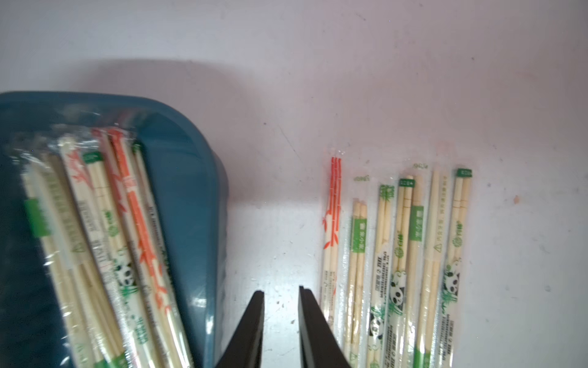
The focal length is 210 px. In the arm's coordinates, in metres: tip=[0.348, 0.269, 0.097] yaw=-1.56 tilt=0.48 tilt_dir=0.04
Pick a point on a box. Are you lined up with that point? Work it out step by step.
Box: pixel (178, 184)
Going straight down, the gripper lands at: (288, 250)
Gap right in the picture: about -0.089 m
Gap up in the picture: about 0.051 m
Picture right, in the arm's axes = (cos(yaw), sin(yaw)) = (cos(-1.56), sin(-1.56)) = (0.011, -1.000)
Picture up, in the arm's axes = (-sin(yaw), cos(yaw)) = (1.000, 0.011)
Move = gap right * picture right + gap up * picture up = -0.089 * (0.011, -1.000) + 0.051 * (1.000, 0.011) = (0.050, 0.090) m
New position = tip + move = (0.348, 0.269) + (0.050, 0.090) = (0.398, 0.359) m
Length of the move = sqrt(0.050^2 + 0.090^2) = 0.103 m
Lined up (within 0.02 m)? 0.103 >= 0.02, so no
